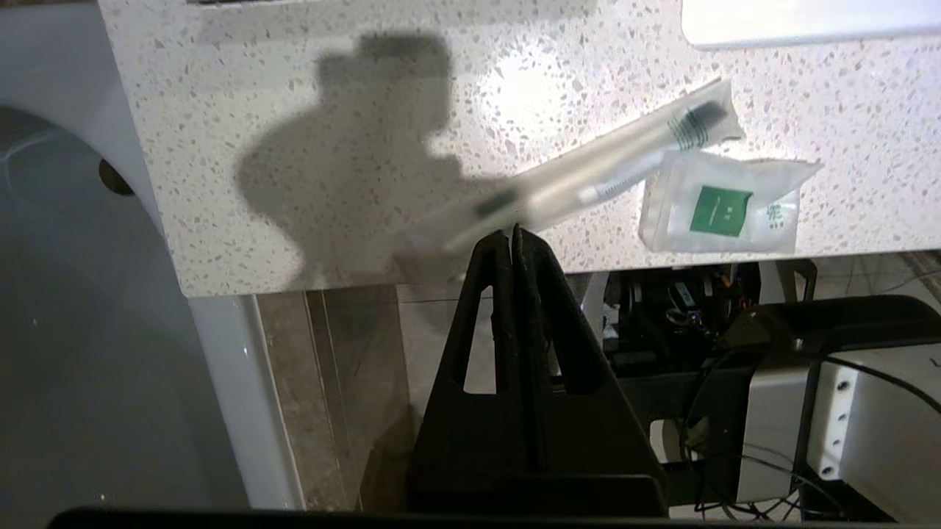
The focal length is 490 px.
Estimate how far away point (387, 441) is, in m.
0.94
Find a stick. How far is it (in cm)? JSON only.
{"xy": [609, 164], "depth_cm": 28.3}
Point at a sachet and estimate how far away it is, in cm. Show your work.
Location: (723, 209)
Edge pixels: (644, 197), (799, 213)
Span in pixels = sqrt((799 - 644)^2 + (213 - 197)^2) = 156 px
Actual span ≈ 8.8 cm
Depth = focal length * actual span / span in pixels = 490 * 8.8 / 156 = 27.6 cm
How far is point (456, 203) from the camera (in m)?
0.29
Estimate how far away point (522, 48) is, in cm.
26.3
